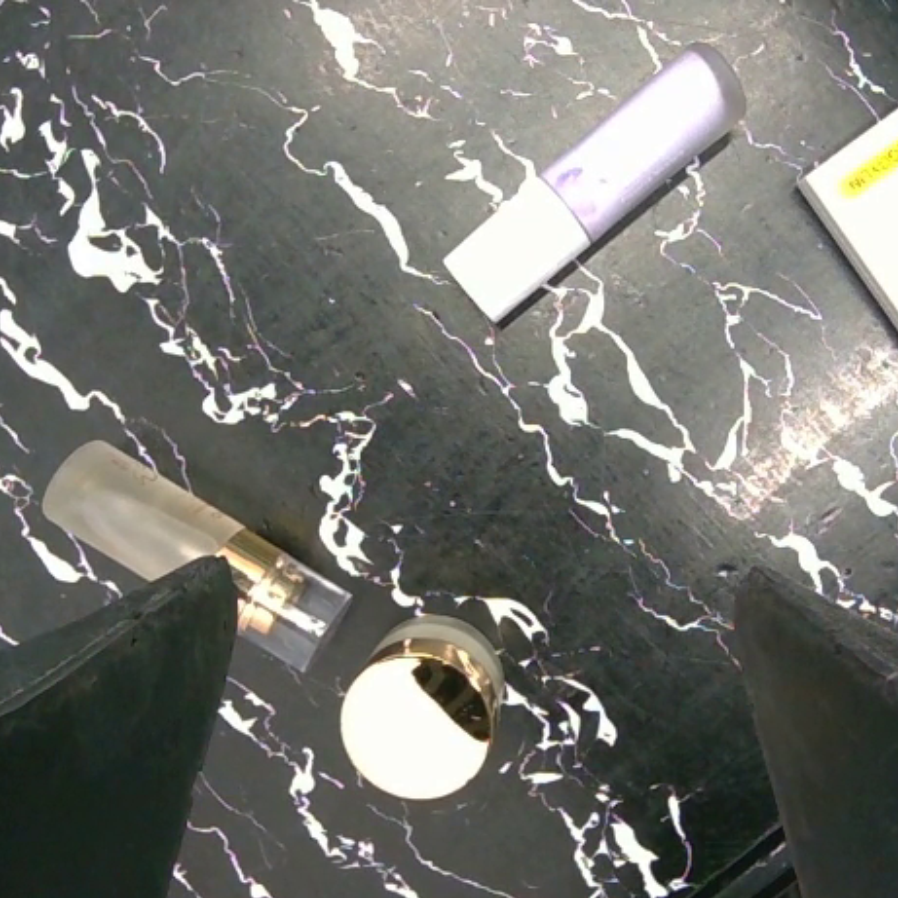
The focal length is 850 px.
**In a mirror-image copy of this photo, is the perfume bottle located at (x=117, y=505) to the right or left of the frosted lilac tube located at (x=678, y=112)?
A: left B: right**
B

**Trimming the image upward from its lower edge, which of the perfume bottle located at (x=117, y=505) or the frosted lilac tube is the last to be trimmed off?
A: the frosted lilac tube B: the perfume bottle**
A

**In image coordinates where x increases rightward, what sign, negative or positive, does the horizontal displacement from the perfume bottle located at (x=117, y=505) to the frosted lilac tube have?
A: negative B: positive**
B

